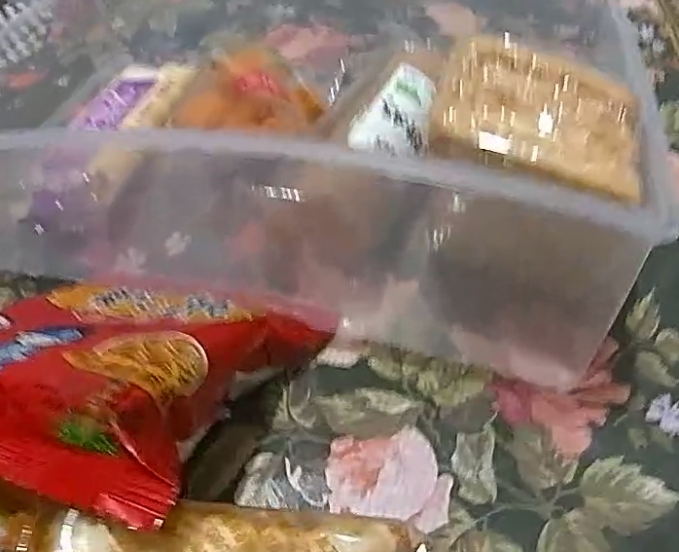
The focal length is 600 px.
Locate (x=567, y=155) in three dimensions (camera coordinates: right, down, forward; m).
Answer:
(0.053, -0.030, 0.131)

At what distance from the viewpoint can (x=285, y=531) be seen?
9.7cm

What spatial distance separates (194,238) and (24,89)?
14.3 cm

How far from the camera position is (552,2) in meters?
0.224

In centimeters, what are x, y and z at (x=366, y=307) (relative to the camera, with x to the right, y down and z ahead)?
(0.7, 0.9, 16.9)

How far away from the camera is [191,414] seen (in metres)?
0.118

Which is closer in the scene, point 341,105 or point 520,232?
point 520,232

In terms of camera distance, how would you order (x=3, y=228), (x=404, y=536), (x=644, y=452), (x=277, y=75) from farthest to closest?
(x=277, y=75), (x=3, y=228), (x=644, y=452), (x=404, y=536)

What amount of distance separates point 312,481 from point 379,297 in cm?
5.2

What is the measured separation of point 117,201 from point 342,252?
65 mm

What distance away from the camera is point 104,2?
27.4 cm

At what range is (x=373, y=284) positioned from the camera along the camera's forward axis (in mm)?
161

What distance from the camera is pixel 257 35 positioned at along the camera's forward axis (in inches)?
10.93

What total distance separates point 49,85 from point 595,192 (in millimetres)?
238

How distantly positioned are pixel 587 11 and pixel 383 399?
7.24 inches

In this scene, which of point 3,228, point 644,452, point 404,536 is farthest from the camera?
point 3,228

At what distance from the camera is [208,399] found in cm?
12.7

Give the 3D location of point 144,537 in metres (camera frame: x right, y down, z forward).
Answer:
(-0.034, 0.046, 0.095)

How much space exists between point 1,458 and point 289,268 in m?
0.093

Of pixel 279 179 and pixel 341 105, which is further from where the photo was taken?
pixel 341 105

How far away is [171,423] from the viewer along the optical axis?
0.110 m

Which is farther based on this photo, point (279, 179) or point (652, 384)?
point (652, 384)

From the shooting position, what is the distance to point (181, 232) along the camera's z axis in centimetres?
16.7
